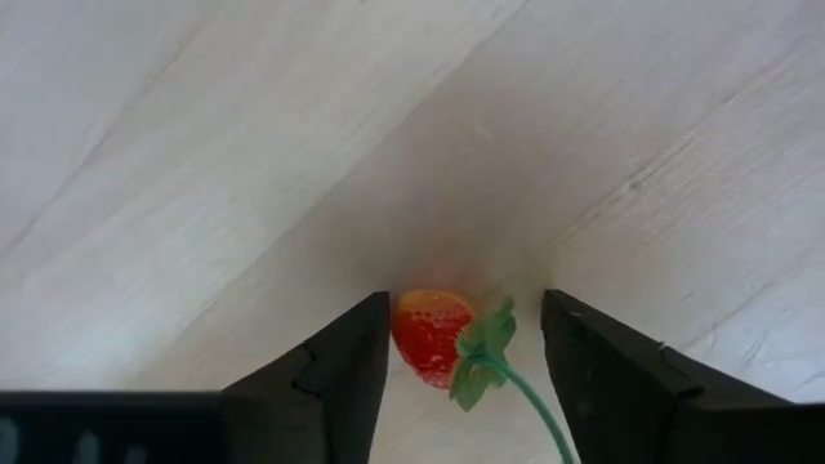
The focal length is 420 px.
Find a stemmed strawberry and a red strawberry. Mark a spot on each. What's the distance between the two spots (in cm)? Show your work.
Stemmed strawberry: at (451, 340), depth: about 9.5 cm
Red strawberry: at (433, 313), depth: about 9.6 cm
Gap across the image: about 0.7 cm
Depth gap = 9.6 - 9.5 = 0.1 cm
Total distance = sqrt(gap across the image^2 + depth gap^2) = sqrt(0.7^2 + 0.1^2) = 0.7 cm
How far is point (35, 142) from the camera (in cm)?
9.6
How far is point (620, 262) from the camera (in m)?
0.10
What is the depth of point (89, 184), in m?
0.10
